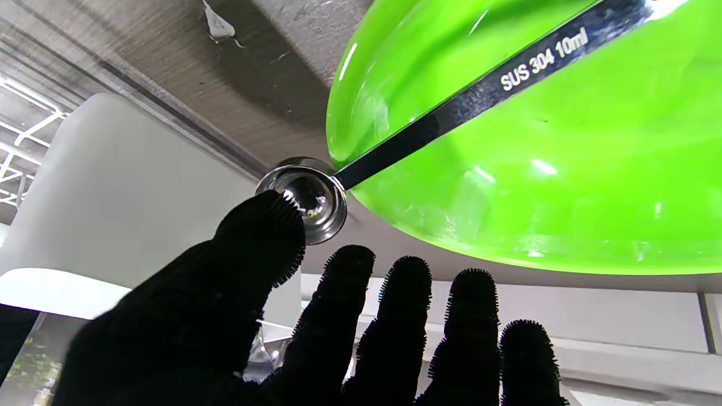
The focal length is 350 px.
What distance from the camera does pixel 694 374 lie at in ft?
0.959

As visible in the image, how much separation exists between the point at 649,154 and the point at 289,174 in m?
0.146

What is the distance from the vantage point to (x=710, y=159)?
0.445 ft

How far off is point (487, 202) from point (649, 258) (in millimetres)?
73

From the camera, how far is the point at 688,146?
13.9 centimetres

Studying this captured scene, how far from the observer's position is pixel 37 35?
0.171 meters

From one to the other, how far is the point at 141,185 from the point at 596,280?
393 millimetres

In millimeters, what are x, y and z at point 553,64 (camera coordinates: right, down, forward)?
(53, -38, 99)

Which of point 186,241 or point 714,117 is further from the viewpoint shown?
point 186,241

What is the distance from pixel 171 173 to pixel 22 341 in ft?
3.391

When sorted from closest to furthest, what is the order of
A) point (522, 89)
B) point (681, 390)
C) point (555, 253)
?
point (522, 89) < point (555, 253) < point (681, 390)

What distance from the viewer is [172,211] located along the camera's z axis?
0.170 metres

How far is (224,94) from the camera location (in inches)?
7.39

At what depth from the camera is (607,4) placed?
9.0cm

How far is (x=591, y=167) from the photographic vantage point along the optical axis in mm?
156

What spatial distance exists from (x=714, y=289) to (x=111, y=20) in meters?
0.479

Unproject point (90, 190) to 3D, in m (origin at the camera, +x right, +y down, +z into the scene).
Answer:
(-0.110, -0.005, 0.141)

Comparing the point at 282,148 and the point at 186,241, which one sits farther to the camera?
the point at 282,148

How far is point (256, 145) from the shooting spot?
9.07 inches

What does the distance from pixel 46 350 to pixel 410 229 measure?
1.084 meters

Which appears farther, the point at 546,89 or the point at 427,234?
the point at 427,234

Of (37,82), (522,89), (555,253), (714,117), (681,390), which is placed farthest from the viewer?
(681,390)

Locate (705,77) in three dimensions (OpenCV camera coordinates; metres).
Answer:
(0.118, -0.043, 0.121)
